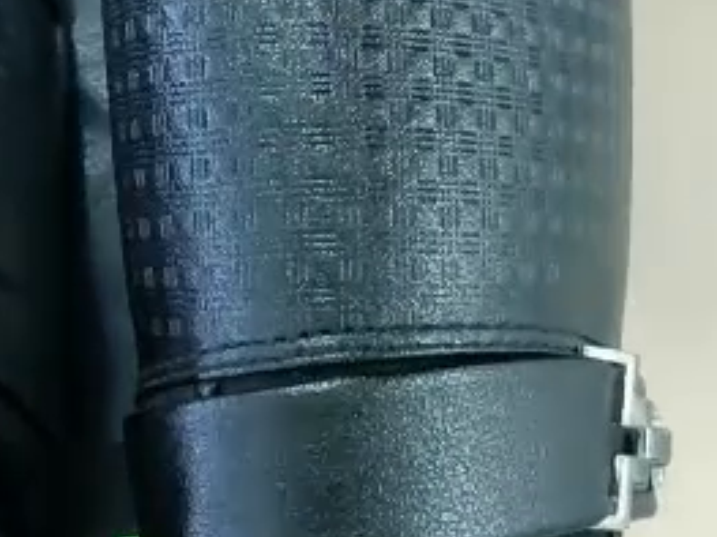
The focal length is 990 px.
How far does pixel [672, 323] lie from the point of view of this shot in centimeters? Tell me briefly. That's 35 cm.
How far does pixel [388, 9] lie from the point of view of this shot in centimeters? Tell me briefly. That's 10 cm.
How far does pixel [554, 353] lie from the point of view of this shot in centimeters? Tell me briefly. That's 11 cm.
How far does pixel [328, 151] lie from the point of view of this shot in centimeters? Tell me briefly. That's 10 cm.
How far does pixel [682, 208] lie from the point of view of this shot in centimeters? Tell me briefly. That's 36 cm.
